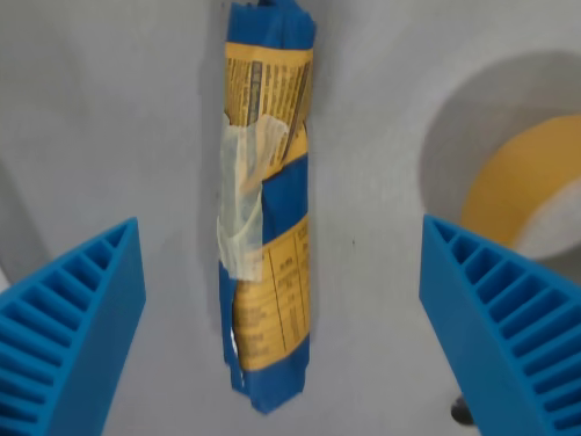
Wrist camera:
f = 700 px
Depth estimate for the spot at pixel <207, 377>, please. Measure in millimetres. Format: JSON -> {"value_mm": 303}
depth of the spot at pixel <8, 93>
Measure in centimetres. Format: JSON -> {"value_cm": 25.4}
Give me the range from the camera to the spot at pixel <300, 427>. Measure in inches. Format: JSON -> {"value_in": 12.4}
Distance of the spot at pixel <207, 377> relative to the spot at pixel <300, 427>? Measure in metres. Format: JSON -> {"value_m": 0.049}
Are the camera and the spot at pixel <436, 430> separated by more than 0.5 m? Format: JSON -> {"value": false}
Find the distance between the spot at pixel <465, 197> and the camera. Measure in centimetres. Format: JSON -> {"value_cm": 27.5}
